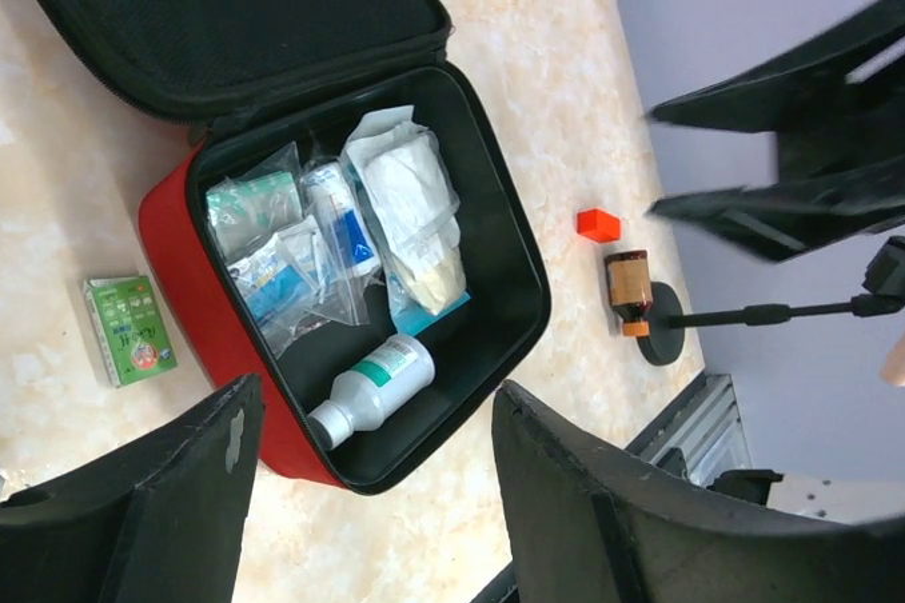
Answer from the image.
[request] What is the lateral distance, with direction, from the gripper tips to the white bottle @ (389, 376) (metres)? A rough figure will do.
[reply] 0.01 m right
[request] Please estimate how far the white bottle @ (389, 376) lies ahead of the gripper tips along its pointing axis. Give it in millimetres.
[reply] about 148 mm
